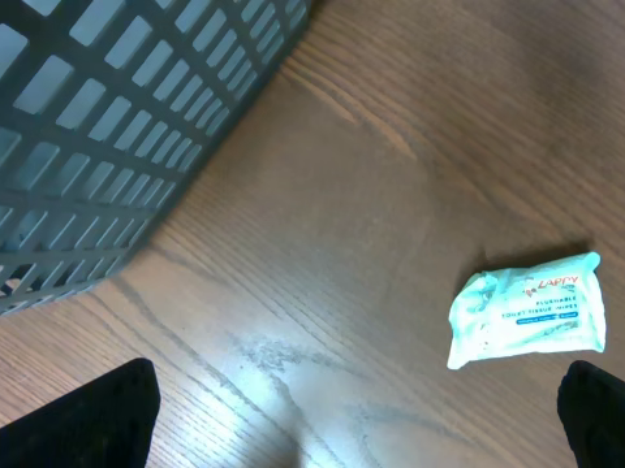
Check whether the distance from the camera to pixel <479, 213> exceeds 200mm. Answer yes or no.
Yes
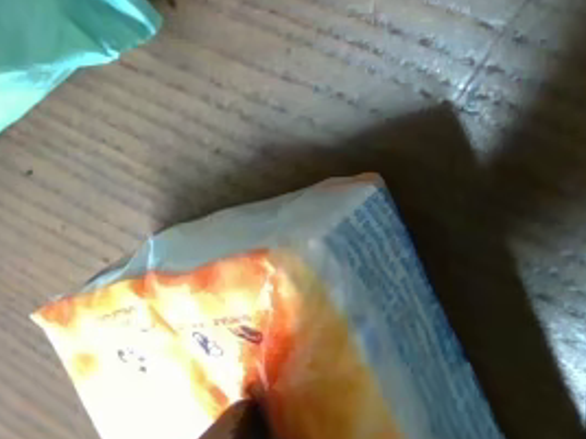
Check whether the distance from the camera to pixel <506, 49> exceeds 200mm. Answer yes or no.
No
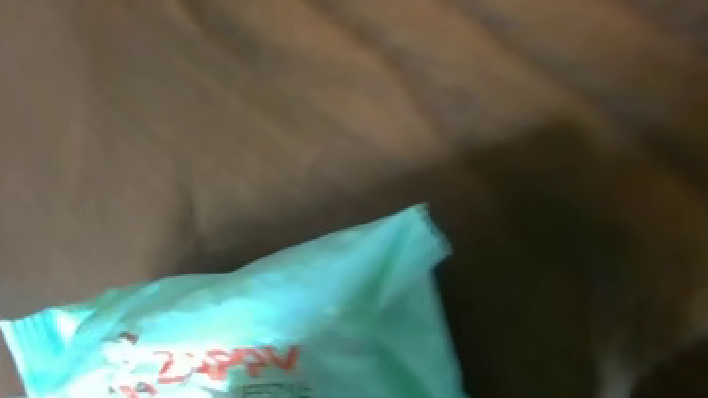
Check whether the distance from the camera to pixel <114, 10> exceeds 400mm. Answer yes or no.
No
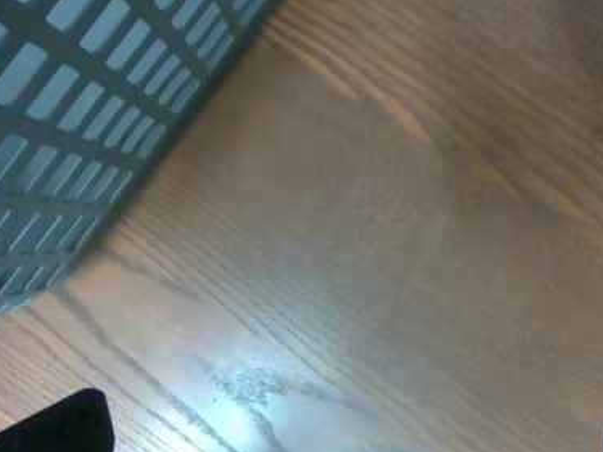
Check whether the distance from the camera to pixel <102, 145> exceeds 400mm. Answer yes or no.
No
